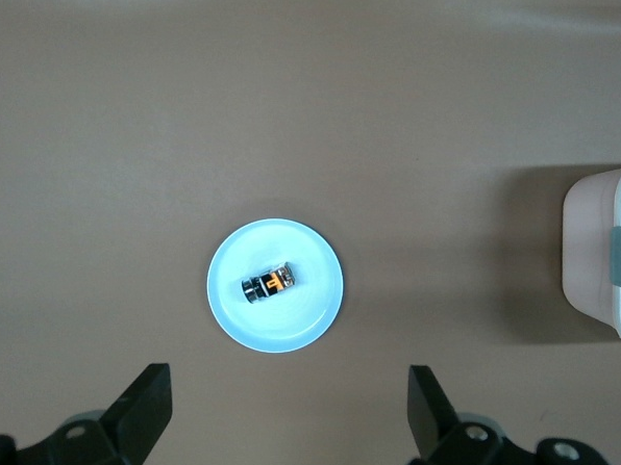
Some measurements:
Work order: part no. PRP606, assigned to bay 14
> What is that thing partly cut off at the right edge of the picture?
A white container with a teal part.
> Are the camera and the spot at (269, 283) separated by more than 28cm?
Yep.
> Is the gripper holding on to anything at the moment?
No, its jaws are open and not touching anything.
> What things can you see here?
A blue plate, a small black, orange and silver object, part of a white container, and gripper fingers.
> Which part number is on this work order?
The part number is PRP606.
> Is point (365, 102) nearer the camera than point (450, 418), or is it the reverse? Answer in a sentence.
In the comparison between point (365, 102) and point (450, 418), the closer to the camera is point (450, 418).
